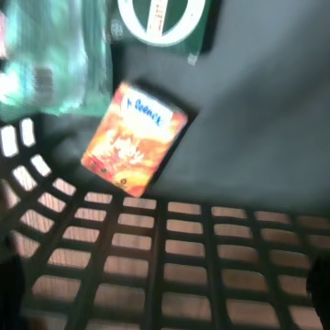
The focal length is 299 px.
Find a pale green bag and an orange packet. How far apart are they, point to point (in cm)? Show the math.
Pale green bag: pixel (52, 63), depth ≈ 18.6 cm
Orange packet: pixel (135, 138), depth ≈ 21.6 cm
Offset in the image plane ≈ 6.6 cm
Depth offset = 21.6 - 18.6 = 3.0 cm
Straight-line distance = √(offset in the image plane² + depth offset²) = √(6.6² + 3.0²) = 7.2 cm
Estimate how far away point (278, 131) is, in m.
0.23
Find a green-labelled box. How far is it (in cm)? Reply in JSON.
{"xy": [164, 18], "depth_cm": 19.2}
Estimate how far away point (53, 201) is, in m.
0.22
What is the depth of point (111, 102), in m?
0.21
